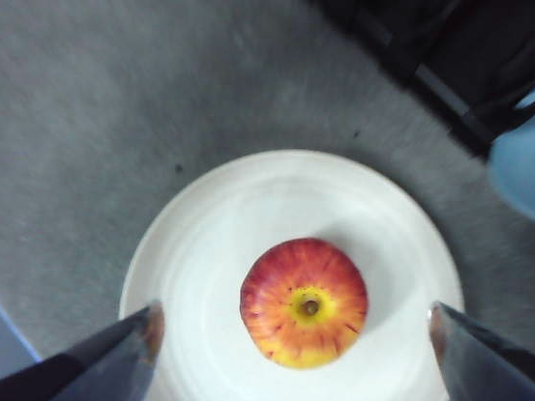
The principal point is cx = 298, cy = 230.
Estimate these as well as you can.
Q1. Could you estimate how far the apple is from the gripper's fingertips in each direction? Please give signed x, y, z in millimeters, where the axes are x right, y up, z backward.
A1. 2, -10, -80

